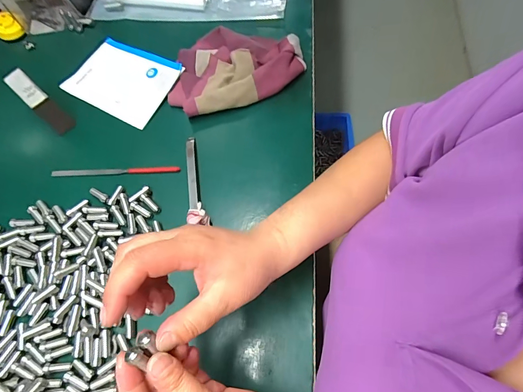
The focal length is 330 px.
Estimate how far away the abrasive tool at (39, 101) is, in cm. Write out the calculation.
Opposite edges: (9, 73), (69, 130)
Physical size across the line of sight ≈ 10.3 cm
Size in pixels = √((69 - 9)² + (130 - 73)²) = 83 px
Distance from the camera = focal length · physical size / size in pixels = 330 · 10.3 / 83 = 41.0 cm
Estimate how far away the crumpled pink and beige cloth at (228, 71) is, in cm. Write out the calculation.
Opposite edges: (168, 95), (306, 65)
Physical size across the line of sight ≈ 18.1 cm
Size in pixels = √((306 - 168)² + (95 - 65)²) = 141 px
Distance from the camera = focal length · physical size / size in pixels = 330 · 18.1 / 141 = 42.4 cm
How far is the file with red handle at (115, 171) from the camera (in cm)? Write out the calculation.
Opposite edges: (51, 174), (180, 169)
Physical size across the line of sight ≈ 15.7 cm
Size in pixels = √((180 - 51)² + (174 - 169)²) = 129 px
Distance from the camera = focal length · physical size / size in pixels = 330 · 15.7 / 129 = 40.2 cm
